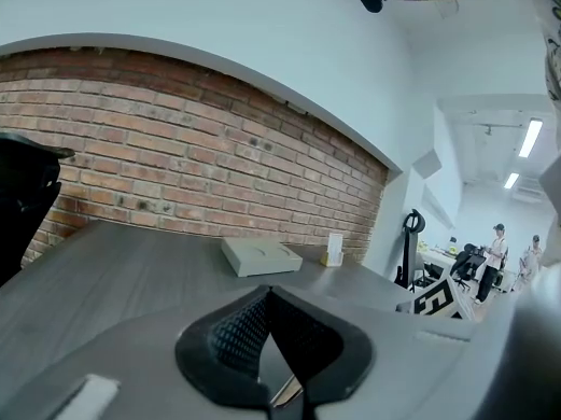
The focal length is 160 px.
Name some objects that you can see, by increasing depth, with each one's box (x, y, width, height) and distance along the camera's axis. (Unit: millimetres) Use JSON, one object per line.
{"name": "white box", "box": [221, 238, 82, 39], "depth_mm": 466}
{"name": "black office chair", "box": [395, 209, 30, 82], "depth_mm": 1015}

